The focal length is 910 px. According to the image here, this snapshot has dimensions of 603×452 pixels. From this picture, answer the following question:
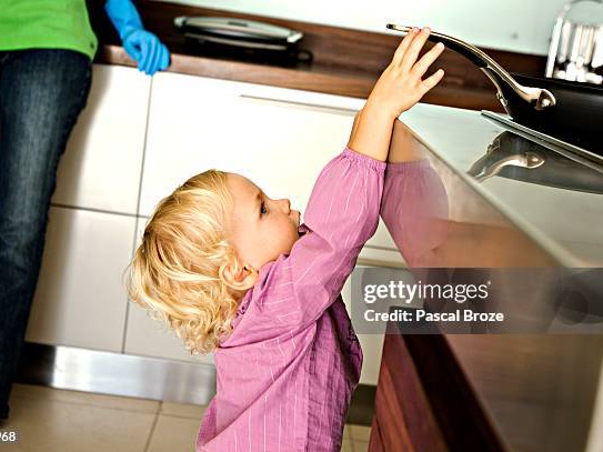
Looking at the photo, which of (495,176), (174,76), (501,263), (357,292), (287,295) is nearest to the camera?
(501,263)

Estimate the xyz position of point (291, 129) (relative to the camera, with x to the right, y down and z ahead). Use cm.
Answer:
(-3, -24, 228)

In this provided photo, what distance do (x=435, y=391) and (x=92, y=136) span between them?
1.71 meters

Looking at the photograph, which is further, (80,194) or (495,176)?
(80,194)

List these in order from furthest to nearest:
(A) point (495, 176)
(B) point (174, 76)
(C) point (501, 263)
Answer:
(B) point (174, 76)
(A) point (495, 176)
(C) point (501, 263)

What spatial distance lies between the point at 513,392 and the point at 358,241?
2.02 ft

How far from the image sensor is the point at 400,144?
94cm

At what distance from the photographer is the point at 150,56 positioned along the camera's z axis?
220 centimetres

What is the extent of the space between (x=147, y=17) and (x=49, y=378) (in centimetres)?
109

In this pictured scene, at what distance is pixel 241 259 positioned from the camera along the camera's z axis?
1217mm

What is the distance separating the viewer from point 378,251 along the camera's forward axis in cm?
237

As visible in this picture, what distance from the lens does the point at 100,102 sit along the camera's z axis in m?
2.26

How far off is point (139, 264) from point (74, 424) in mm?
1129

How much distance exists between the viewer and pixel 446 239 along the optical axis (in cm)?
63

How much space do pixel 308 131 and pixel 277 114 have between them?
0.09m

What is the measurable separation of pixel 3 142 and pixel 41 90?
15cm

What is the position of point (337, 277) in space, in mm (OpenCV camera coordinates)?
(43, 61, 1089)

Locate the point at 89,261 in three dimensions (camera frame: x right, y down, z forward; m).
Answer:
(-0.55, 0.09, 2.36)

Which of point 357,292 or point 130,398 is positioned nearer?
point 357,292

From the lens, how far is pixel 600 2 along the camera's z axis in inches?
107

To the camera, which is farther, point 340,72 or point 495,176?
point 340,72

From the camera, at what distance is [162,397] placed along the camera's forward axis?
8.03 feet

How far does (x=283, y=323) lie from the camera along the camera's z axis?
3.68 ft
